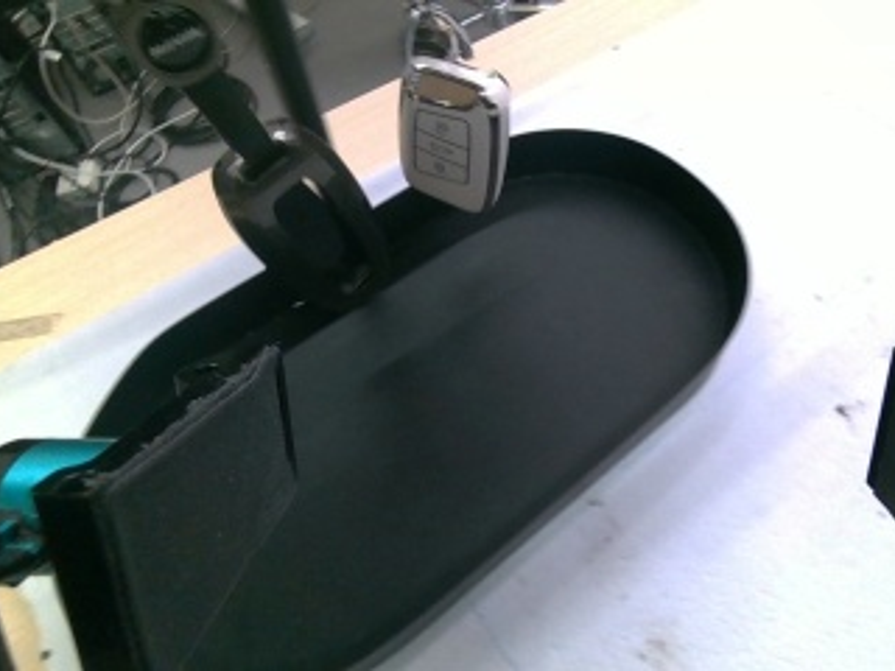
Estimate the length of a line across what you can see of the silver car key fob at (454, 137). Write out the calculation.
Physical size: about 4.9 cm
Opposite edges: (454, 62), (454, 205)
Size in the image = 205 - 62 = 143 px
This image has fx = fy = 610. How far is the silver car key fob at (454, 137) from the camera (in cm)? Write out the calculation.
Depth = focal length * physical size / size in the image = 610 * 4.9 / 143 = 20.9 cm
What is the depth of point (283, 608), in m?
0.22
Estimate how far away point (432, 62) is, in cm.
20.2
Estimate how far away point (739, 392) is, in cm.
26.4
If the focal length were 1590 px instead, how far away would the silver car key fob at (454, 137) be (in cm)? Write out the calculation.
Depth = focal length * physical size / size in the image = 1590 * 4.9 / 143 = 54.5 cm
